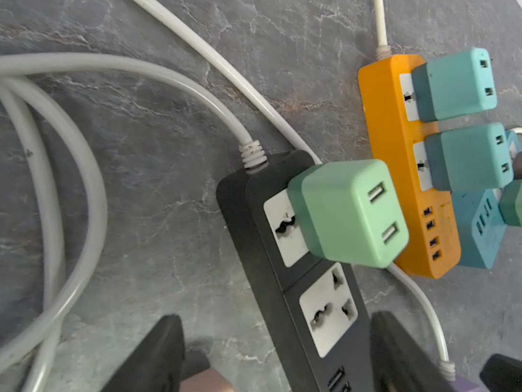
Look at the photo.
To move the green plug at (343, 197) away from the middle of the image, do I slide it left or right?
Right

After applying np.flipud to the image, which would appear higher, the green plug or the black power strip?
The black power strip

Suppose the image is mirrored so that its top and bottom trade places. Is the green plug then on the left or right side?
Right

